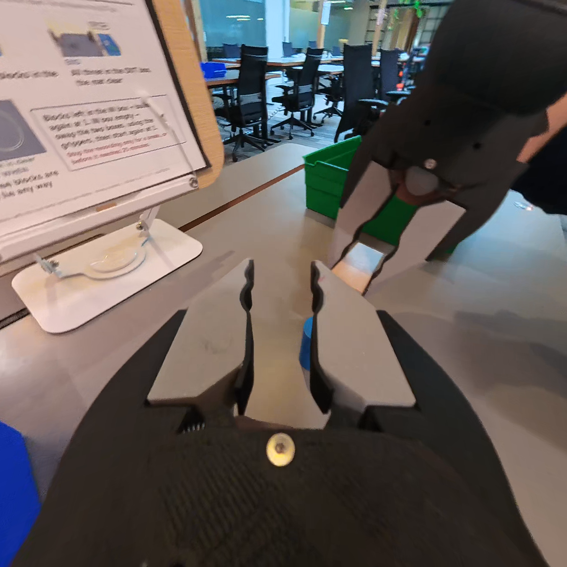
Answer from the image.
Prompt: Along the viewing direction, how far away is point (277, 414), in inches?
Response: The depth is 8.9 inches.

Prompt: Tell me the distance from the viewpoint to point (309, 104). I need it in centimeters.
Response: 355.1 centimeters.

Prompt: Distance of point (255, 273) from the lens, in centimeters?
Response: Depth: 36.3 centimeters.

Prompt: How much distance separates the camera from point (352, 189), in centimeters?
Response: 18.4 centimeters from the camera.

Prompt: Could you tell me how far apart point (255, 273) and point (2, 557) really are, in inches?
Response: It comes to 11.9 inches.

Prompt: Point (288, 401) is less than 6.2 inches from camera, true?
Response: No

